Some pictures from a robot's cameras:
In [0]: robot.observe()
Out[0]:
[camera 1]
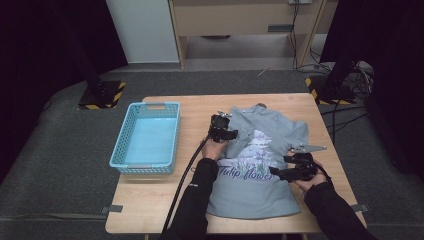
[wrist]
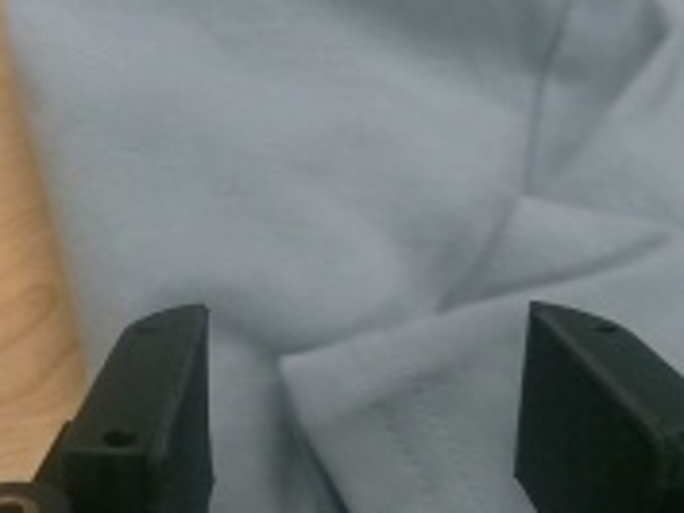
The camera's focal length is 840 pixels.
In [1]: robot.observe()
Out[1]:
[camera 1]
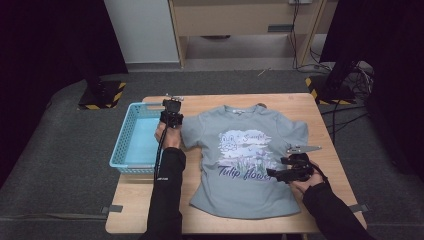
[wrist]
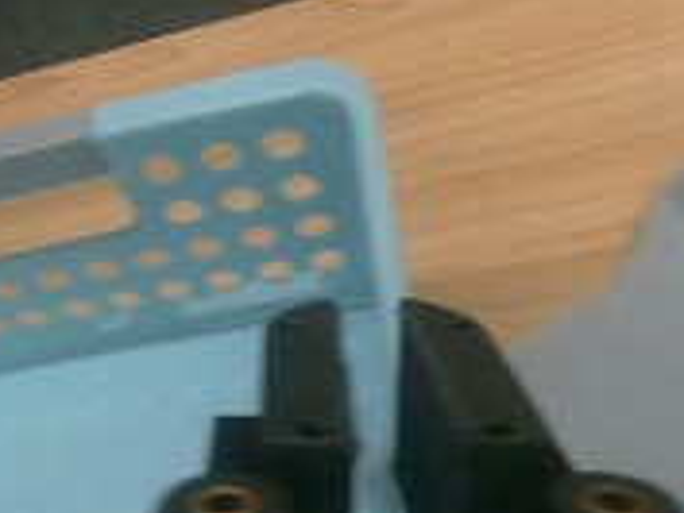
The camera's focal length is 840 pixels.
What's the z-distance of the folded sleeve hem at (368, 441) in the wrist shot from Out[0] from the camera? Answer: The camera is 4.9 in from the folded sleeve hem at (368, 441) in the wrist shot from Out[0].
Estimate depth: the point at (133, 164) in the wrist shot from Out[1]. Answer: The point at (133, 164) in the wrist shot from Out[1] sits about 7.8 in away.
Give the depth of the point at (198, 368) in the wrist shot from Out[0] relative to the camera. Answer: I'd estimate 3.6 in.
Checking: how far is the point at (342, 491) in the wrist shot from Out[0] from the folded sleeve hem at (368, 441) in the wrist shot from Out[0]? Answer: Roughly 0.4 in in a straight line.
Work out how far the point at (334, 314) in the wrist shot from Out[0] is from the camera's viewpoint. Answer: Maybe 5.8 in.
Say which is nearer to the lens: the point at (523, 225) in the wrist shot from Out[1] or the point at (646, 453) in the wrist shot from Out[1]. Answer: Looks like the point at (646, 453) in the wrist shot from Out[1].
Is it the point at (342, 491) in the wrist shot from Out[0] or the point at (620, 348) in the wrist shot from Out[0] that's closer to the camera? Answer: Going with the point at (620, 348) in the wrist shot from Out[0].
